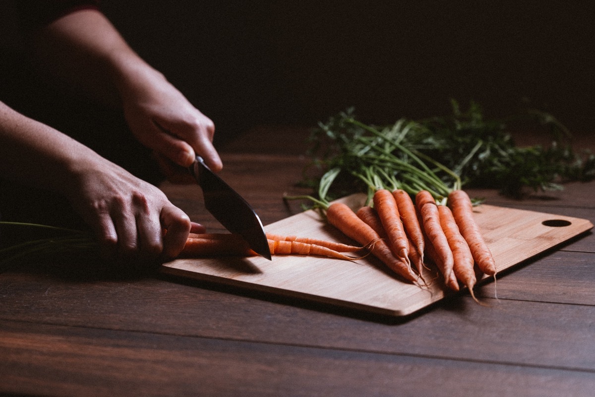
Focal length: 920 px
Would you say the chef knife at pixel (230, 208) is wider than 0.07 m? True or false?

false

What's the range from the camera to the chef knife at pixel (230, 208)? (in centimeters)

roughly 102.1 cm

